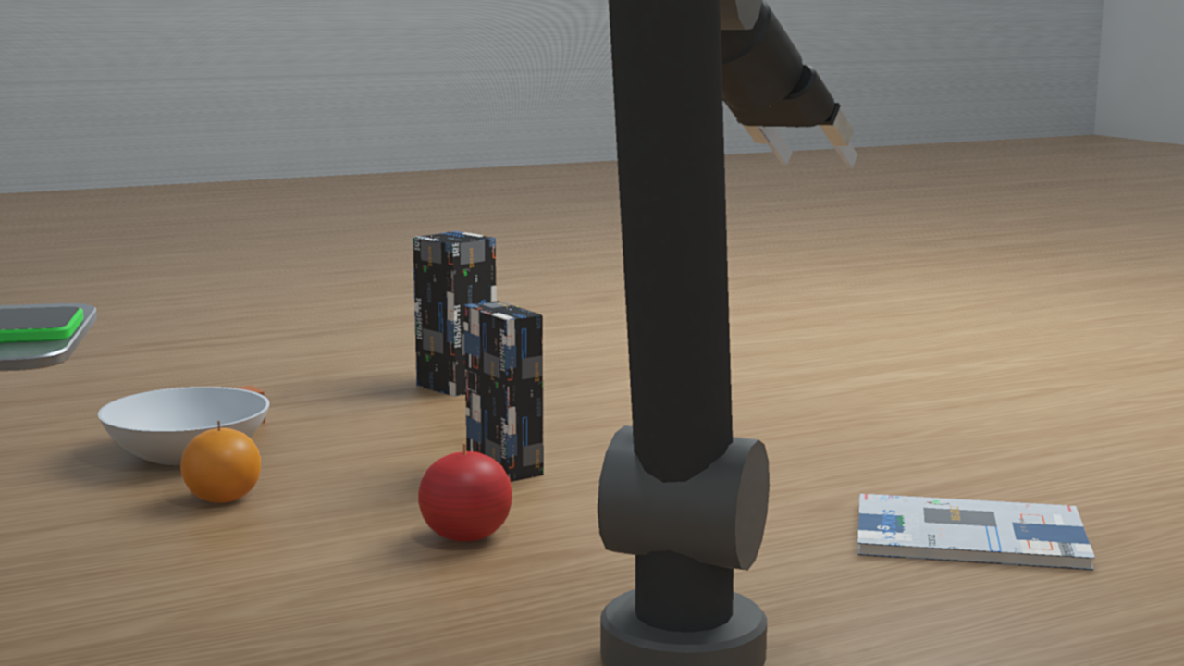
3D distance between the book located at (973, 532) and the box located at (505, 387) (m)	0.46
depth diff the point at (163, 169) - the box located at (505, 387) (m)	2.32
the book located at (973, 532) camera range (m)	1.34
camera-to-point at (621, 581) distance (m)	1.26
